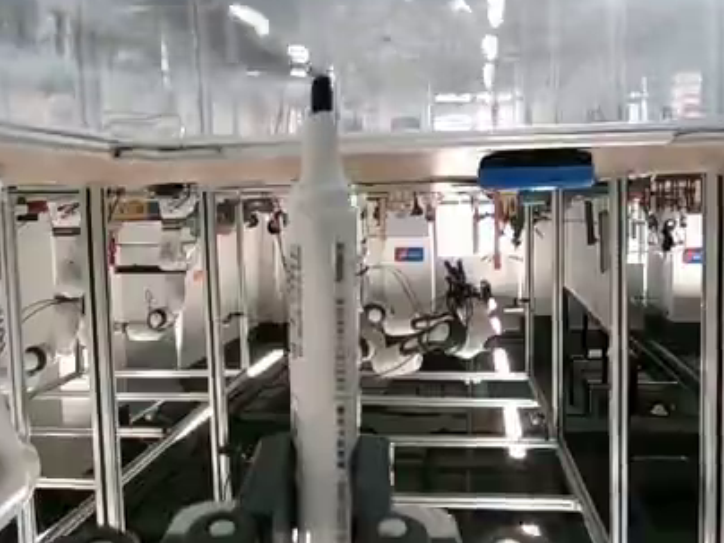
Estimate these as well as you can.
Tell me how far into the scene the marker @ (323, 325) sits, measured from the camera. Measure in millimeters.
The z-distance from the camera to the marker @ (323, 325) is 141 millimeters.

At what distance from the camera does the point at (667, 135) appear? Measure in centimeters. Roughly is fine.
The distance from the camera to the point at (667, 135) is 31 centimeters.

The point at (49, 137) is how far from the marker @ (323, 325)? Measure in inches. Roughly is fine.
Taking depth into account, the marker @ (323, 325) and the point at (49, 137) are 6 inches apart.

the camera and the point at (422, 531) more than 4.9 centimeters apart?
yes

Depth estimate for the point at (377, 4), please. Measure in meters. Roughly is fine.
The point at (377, 4) is at a depth of 0.13 meters.

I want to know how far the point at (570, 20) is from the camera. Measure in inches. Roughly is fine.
The camera sees the point at (570, 20) at a depth of 6 inches.

